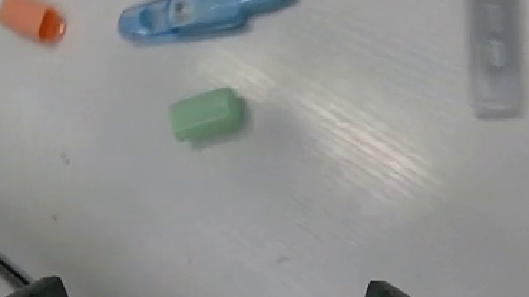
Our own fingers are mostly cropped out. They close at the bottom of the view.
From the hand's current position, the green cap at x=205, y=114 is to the left.
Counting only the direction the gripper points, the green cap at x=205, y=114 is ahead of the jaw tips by seventeen centimetres.
